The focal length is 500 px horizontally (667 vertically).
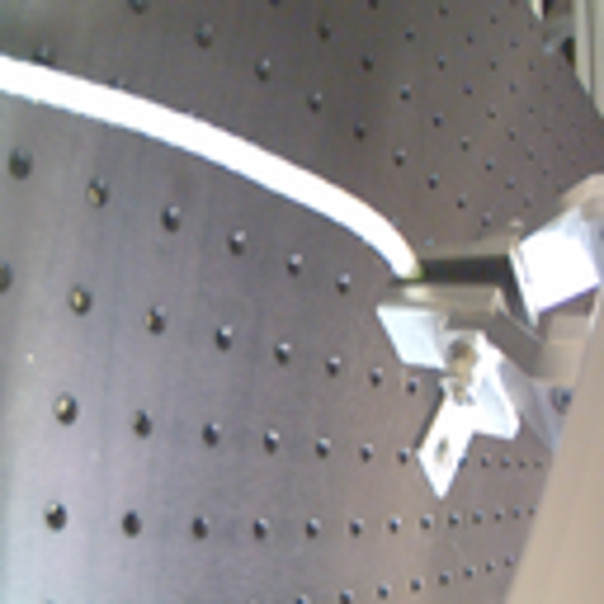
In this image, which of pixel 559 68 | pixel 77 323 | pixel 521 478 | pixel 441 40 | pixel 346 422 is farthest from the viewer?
pixel 559 68

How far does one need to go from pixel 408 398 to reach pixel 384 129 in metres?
0.09

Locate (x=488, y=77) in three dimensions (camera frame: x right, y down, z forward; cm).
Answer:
(11.3, -10.0, 26.9)

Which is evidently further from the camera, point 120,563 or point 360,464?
point 360,464

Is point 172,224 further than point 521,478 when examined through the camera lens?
No

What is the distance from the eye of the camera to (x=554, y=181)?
1.062 feet

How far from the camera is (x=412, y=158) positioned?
226mm

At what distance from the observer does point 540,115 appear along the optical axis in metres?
0.31

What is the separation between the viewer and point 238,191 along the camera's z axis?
0.17 meters

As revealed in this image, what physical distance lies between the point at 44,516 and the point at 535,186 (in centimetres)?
31.0

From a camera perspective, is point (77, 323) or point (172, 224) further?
point (172, 224)

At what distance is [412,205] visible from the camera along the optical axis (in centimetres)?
22.5

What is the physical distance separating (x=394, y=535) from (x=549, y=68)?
0.914 feet

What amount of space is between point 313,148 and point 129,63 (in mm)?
76

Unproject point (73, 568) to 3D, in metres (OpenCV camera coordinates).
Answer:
(-0.069, 0.062, 0.134)

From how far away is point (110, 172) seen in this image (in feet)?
0.47

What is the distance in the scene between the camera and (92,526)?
0.453 ft

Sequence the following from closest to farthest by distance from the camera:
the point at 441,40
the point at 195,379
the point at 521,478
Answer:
the point at 195,379, the point at 441,40, the point at 521,478

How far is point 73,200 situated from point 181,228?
0.04 metres

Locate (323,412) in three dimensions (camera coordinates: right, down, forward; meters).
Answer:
(0.010, 0.033, 0.192)

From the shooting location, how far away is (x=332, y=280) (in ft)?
0.64

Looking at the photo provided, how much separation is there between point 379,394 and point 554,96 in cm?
24.5

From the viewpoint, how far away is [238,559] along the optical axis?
169mm
